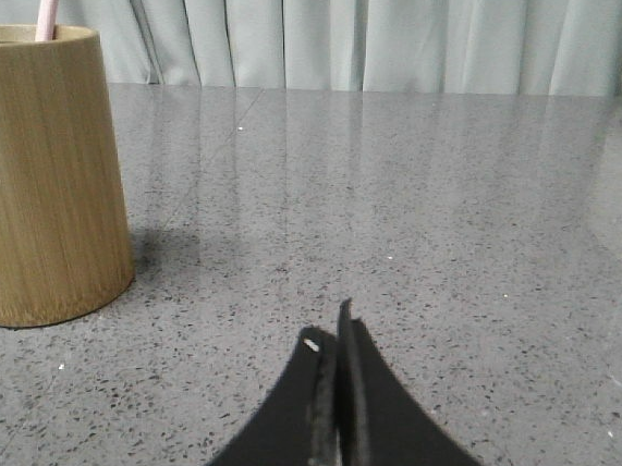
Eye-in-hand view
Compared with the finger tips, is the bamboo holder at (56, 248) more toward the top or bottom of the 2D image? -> Top
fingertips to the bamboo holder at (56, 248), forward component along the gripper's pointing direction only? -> 5.0 inches
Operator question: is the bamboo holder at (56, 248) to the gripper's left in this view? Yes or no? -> Yes
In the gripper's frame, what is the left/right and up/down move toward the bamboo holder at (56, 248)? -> Left: 5.0 inches, down: 1.1 inches
